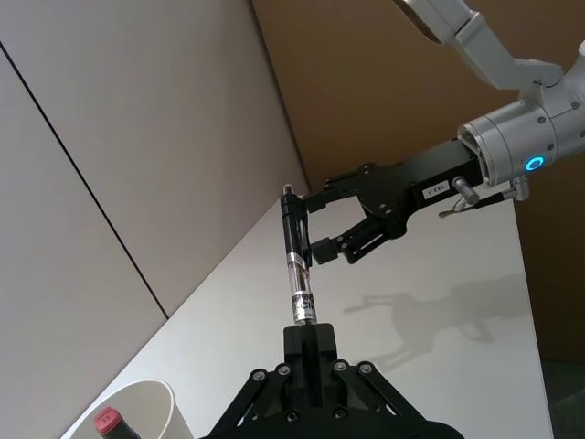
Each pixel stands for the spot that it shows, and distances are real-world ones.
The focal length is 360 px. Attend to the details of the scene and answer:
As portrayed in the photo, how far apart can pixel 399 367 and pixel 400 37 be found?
2.066 ft

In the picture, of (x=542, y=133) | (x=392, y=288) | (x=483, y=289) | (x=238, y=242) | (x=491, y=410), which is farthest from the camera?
(x=238, y=242)

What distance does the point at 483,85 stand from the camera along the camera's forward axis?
0.71m

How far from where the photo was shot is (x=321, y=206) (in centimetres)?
36.0

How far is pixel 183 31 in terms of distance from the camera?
2.116 ft

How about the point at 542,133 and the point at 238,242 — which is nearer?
the point at 542,133

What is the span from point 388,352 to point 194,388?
235 mm

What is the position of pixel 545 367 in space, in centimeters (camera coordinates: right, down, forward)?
(69.1, 42.0, 98.2)

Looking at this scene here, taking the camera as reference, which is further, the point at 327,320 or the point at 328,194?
the point at 327,320

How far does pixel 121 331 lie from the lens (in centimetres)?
51.2

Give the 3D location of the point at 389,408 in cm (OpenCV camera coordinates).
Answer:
(3.3, 6.8, 12.5)

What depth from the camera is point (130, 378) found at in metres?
0.48

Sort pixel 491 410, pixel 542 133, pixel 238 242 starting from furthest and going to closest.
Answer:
pixel 238 242 > pixel 491 410 > pixel 542 133

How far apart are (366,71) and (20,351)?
761mm

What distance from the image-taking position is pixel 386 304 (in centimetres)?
46.8

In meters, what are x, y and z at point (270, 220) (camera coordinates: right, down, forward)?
(-0.054, 0.014, 0.815)

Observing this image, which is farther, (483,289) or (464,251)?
(464,251)

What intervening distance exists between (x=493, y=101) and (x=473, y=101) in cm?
3.5

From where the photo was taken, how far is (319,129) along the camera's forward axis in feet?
2.96

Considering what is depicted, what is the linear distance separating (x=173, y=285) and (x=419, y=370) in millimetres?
407

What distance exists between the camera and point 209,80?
70.1cm

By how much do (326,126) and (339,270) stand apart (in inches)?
17.49

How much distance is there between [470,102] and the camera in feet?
2.40
